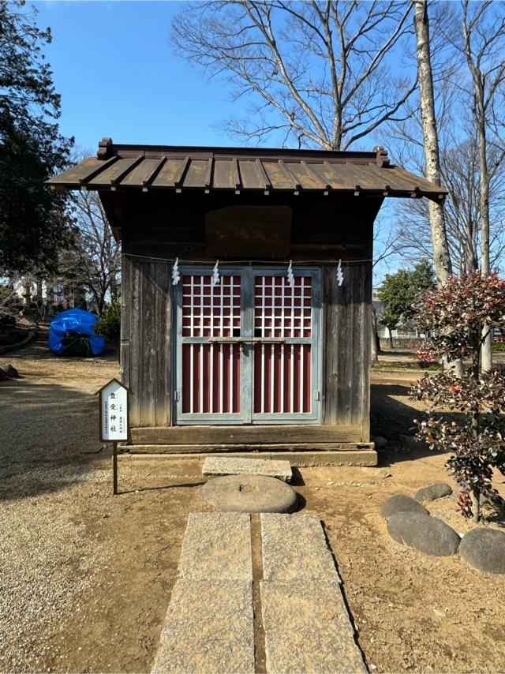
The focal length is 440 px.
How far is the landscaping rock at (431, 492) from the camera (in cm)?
445.7
